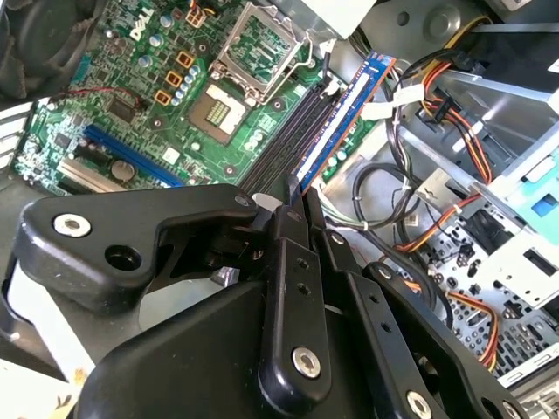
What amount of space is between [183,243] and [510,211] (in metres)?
0.18

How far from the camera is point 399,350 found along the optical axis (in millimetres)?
76

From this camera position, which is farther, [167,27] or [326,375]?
[167,27]

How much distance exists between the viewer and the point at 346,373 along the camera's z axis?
7.2 centimetres

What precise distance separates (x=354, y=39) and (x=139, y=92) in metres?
0.18

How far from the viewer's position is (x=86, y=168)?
0.31 meters

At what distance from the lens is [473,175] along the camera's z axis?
1.055 feet

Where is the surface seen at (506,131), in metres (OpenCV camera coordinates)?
(0.169, -0.058, 0.254)

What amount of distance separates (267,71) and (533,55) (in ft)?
0.59

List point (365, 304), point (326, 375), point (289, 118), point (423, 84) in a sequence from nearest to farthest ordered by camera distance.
point (326, 375) < point (365, 304) < point (423, 84) < point (289, 118)

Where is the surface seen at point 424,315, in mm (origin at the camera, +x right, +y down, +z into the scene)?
(42, 31, 99)

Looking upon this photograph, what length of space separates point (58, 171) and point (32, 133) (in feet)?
0.12

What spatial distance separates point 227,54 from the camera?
0.27 m

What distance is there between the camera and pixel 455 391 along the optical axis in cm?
7.9

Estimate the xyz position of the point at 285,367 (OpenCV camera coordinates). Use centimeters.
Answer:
(0.1, 2.8, 6.0)

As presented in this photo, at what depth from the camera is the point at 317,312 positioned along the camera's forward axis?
0.08 m

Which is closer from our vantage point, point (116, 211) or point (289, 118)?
point (116, 211)

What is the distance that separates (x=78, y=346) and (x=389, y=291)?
0.08 meters

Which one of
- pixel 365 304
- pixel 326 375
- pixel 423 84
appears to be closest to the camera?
pixel 326 375

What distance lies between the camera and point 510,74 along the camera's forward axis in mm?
196

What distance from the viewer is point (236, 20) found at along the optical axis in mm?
265

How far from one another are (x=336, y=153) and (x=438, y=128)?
96 millimetres
